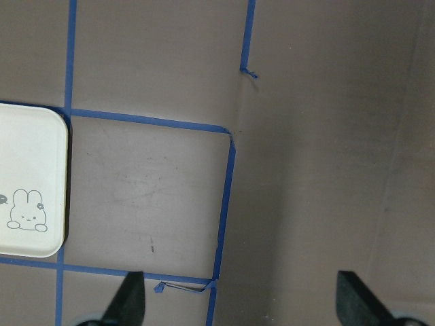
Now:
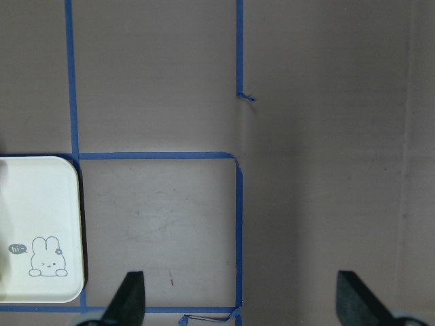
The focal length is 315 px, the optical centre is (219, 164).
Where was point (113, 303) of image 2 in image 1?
on the gripper
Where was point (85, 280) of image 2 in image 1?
[65, 237]
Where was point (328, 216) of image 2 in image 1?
[313, 202]
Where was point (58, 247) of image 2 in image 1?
[40, 202]
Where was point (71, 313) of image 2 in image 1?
[47, 269]
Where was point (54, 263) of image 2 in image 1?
[34, 218]
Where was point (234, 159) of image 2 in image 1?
[229, 135]
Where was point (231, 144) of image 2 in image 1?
[228, 119]
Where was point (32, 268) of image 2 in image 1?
[11, 220]
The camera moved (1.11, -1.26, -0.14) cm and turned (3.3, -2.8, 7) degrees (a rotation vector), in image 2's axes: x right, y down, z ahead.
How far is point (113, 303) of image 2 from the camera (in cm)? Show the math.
Same point in image 1: it moves with the camera, so can't triangulate
Estimated depth ~ 11.6 cm
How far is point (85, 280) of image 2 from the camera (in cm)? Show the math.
Same point in image 1: (65, 237)
Lens distortion: small
Corrected for the turn = (65, 237) rotated by (-3.3, 2.8, -7) degrees = (92, 272)
Shift in y = 272 - 280 = -8 px, too small to triangulate
Estimated depth ~ 48.1 cm
